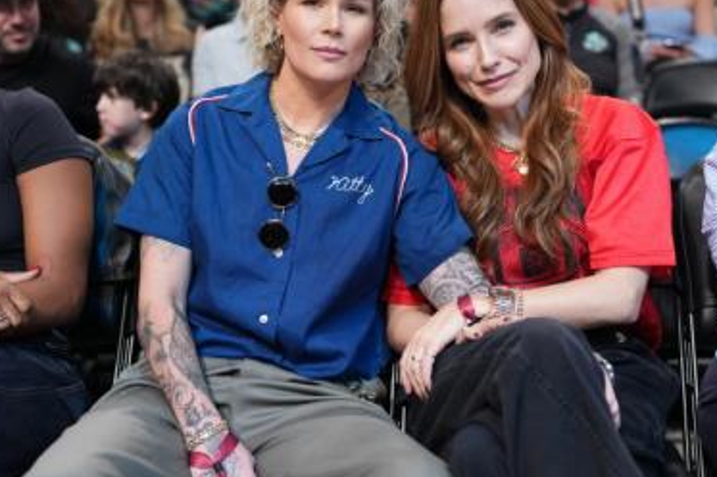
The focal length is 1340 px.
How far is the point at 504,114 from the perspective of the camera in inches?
113

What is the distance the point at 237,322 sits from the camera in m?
2.62

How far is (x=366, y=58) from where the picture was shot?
2.84 metres

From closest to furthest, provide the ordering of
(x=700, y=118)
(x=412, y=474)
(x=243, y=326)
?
(x=412, y=474)
(x=243, y=326)
(x=700, y=118)

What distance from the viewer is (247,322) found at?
103 inches

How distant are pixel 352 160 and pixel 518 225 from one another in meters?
0.36

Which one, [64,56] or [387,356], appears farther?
[64,56]

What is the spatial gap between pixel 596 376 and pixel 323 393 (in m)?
0.59

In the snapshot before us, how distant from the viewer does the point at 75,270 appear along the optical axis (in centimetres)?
277

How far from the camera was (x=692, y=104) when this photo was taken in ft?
14.0

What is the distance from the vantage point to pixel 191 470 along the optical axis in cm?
240

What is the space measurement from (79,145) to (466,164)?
2.72ft

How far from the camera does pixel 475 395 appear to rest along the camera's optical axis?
7.48 ft

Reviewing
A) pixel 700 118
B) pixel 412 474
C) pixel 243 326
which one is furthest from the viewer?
pixel 700 118

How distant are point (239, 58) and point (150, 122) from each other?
2.46ft

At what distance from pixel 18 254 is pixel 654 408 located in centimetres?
134

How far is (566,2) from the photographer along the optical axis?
18.3ft

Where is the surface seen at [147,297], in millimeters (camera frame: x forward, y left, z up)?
(2613, 409, -113)

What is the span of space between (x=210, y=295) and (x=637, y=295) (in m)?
0.84

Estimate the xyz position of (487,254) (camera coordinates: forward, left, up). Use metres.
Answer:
(2.73, -0.26, -0.03)

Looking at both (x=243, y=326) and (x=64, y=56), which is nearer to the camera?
(x=243, y=326)

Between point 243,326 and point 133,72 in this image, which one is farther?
point 133,72

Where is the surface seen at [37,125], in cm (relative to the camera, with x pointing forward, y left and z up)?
(285, 68, 24)
